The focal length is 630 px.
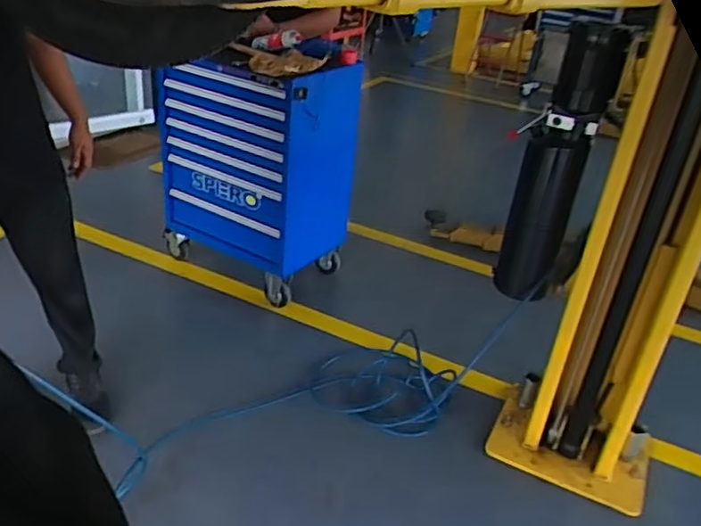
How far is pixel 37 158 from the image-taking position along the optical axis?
67.03 inches

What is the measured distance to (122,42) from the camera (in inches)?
48.84

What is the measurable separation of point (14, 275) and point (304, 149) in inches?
43.80

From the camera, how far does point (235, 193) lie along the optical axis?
2637 mm

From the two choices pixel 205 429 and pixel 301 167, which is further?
pixel 301 167

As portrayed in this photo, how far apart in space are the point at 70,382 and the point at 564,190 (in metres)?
1.656

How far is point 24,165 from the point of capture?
1.690m

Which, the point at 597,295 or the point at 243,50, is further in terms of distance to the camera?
the point at 243,50

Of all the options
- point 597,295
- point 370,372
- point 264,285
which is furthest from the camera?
point 264,285

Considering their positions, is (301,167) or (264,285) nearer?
(301,167)

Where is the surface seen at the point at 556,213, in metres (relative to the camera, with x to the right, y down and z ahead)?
(0.616, -0.148, 1.895)

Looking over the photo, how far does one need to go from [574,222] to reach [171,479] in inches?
56.29

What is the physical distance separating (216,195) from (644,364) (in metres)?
1.765

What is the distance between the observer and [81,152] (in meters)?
1.860

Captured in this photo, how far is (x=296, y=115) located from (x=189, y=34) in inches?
43.68

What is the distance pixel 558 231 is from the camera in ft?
6.331

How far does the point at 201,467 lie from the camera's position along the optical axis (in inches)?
73.79

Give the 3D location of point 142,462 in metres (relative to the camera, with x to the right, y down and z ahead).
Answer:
(-0.553, 0.530, 1.682)

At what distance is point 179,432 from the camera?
1888mm

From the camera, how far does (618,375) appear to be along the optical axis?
196.0 centimetres

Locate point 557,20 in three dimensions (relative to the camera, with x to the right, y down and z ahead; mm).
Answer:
(580, -679, 1769)

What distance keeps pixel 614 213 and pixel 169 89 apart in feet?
6.128

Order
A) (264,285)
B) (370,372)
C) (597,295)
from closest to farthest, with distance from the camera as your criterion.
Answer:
(597,295)
(370,372)
(264,285)
